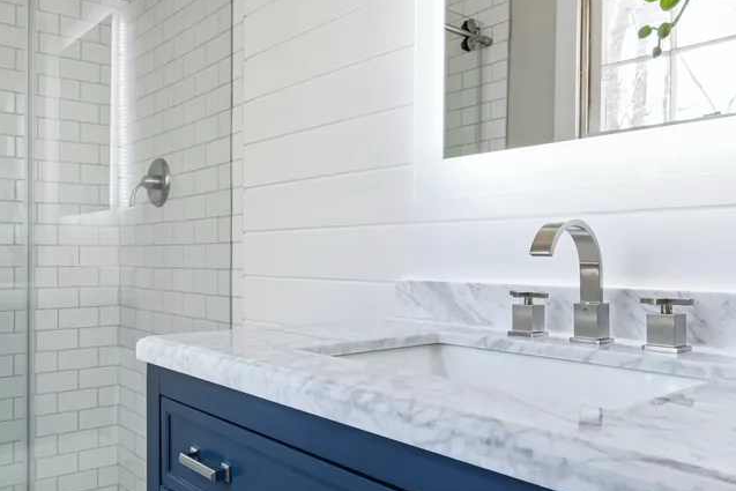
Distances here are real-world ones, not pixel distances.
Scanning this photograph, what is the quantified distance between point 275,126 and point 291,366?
1.26 metres

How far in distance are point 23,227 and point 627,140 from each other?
168cm

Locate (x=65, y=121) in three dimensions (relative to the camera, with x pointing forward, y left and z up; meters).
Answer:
(2.11, 0.95, 0.39)

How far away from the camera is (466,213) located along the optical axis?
1.45m

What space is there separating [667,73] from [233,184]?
4.56ft

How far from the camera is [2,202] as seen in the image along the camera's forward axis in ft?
6.52

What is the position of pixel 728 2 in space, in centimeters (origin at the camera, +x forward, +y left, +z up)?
(113, -55, 38)

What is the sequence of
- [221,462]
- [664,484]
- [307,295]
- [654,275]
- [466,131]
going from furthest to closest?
[307,295], [466,131], [654,275], [221,462], [664,484]

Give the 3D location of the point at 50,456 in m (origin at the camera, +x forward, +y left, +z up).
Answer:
(2.08, 0.99, -0.65)

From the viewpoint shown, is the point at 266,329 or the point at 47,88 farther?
the point at 47,88

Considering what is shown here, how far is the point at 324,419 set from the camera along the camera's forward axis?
789 mm

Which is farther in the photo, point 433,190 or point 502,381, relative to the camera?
point 433,190

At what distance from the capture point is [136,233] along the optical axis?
2.31m

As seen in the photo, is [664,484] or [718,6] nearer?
[664,484]

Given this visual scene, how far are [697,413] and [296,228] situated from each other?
53.2 inches

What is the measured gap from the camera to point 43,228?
2.07m

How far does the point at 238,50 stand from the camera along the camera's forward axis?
7.27 ft

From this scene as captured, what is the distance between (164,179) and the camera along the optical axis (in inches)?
90.7

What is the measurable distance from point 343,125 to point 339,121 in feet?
0.07

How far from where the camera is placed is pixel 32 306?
2.02 metres

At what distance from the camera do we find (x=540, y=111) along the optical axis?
137 cm

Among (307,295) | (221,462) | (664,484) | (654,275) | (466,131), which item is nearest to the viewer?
(664,484)

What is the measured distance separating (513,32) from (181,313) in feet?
4.66
